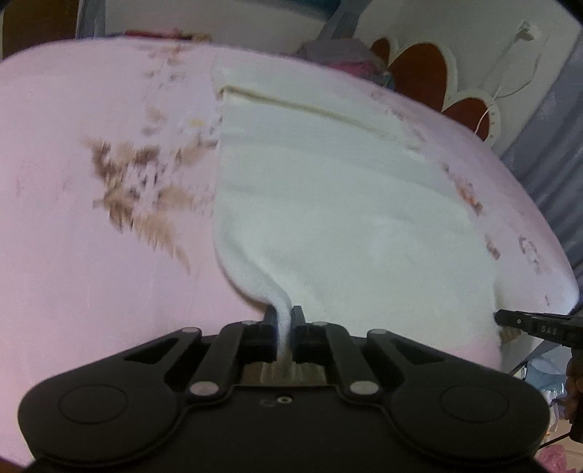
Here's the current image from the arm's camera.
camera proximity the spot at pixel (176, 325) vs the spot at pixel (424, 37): The spot at pixel (176, 325)
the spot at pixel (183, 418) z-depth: 5 cm
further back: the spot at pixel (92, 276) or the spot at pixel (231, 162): The spot at pixel (231, 162)
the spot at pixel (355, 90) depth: 56 cm
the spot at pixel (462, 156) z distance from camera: 57 cm
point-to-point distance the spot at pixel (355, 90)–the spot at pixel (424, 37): 133 cm
